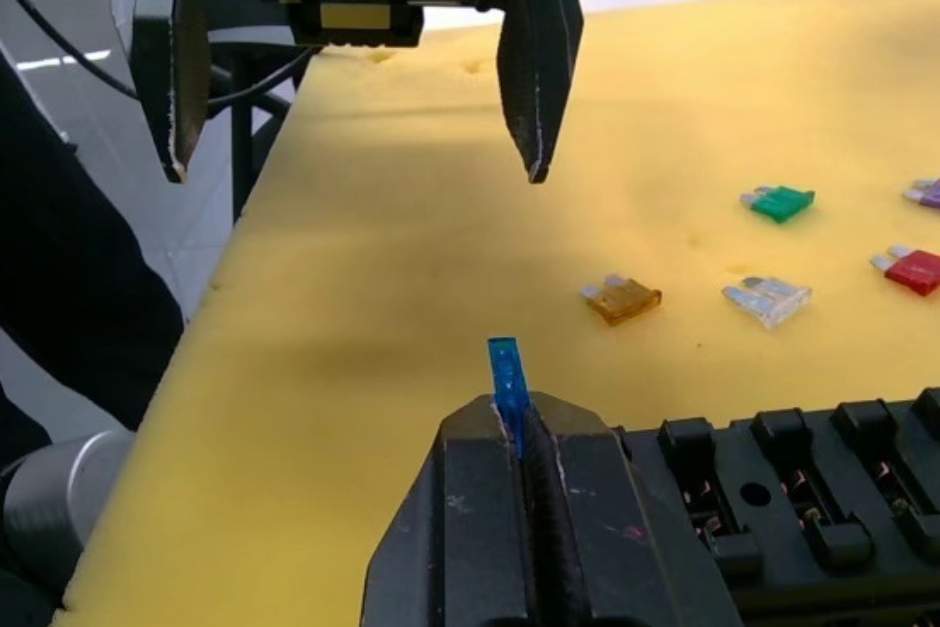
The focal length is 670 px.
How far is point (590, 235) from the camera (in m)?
0.230
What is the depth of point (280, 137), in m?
0.317
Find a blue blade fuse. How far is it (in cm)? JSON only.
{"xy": [511, 392], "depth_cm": 10.0}
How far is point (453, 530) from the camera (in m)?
0.065
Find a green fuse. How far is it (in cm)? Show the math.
Pixel: (777, 201)
Endpoints: (741, 197), (805, 208)
Span in the image = √((805 − 741)² + (208 − 197)²) = 65 px
Real span ≈ 2.1 cm
Distance = focal length × real span ÷ span in the image = 670 × 2.1 ÷ 65 = 21.6 cm
